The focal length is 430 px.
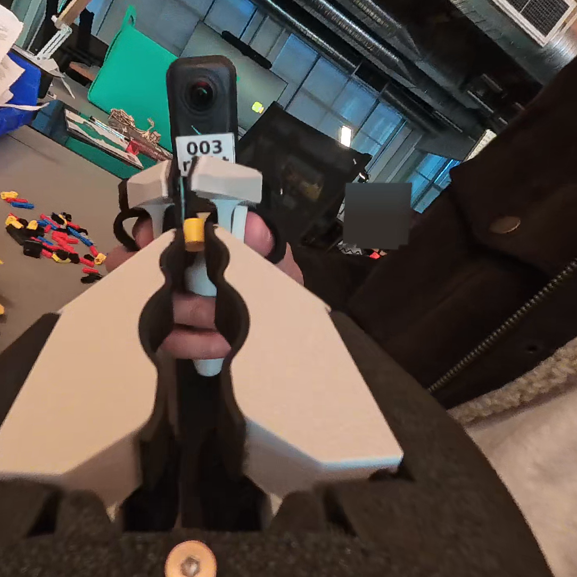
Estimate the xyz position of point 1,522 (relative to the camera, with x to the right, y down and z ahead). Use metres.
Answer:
(-0.039, 0.031, 0.052)

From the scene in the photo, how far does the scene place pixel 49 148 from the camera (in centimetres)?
61.3

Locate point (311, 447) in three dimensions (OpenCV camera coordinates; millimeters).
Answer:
(2, 25, 71)

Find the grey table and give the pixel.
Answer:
(44,158)

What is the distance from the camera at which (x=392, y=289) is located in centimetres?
35.2

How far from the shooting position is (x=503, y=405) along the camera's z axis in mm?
280

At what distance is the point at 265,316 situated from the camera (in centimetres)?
9.6

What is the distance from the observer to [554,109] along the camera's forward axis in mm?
311

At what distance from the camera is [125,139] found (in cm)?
102.6

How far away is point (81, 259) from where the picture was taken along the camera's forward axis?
0.385 meters

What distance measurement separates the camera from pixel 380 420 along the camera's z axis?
0.078 metres
